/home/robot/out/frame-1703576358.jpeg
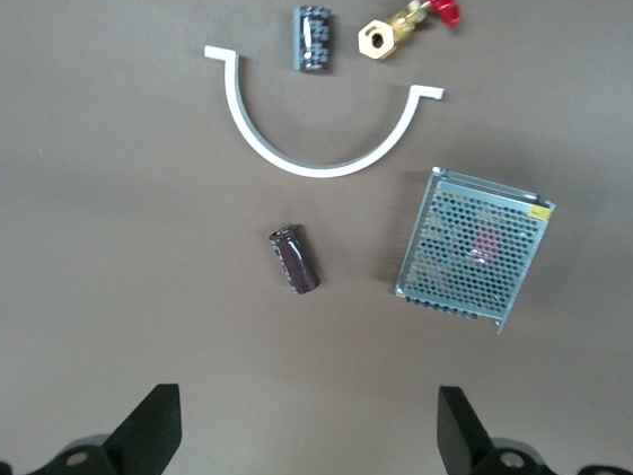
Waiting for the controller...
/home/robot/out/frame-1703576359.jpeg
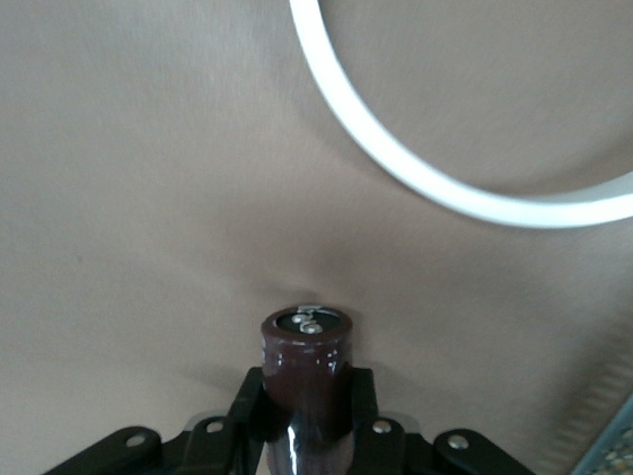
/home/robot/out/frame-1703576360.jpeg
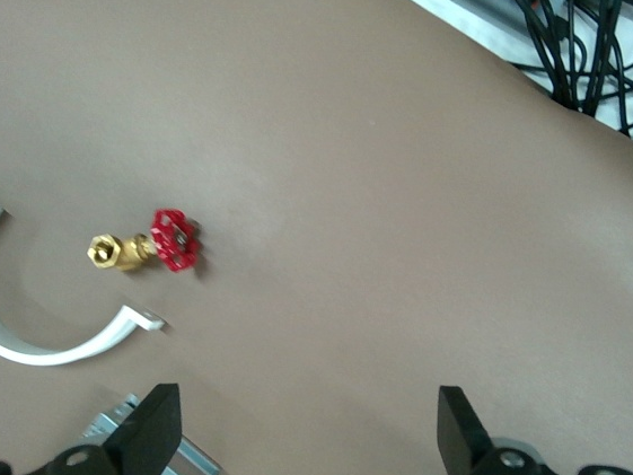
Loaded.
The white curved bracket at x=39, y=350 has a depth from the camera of 372 mm.
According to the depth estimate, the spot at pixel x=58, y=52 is 403 mm from the camera.
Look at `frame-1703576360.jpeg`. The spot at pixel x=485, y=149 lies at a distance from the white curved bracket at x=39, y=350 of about 413 mm.
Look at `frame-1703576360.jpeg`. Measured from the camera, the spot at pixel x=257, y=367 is 363 mm away.
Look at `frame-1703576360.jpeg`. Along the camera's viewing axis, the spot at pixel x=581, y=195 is 360 mm out.
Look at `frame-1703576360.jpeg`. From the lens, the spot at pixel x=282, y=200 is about 376 mm away.
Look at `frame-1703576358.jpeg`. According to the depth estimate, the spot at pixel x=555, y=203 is 392 mm from the camera.
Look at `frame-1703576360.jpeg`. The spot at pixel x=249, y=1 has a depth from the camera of 398 mm.
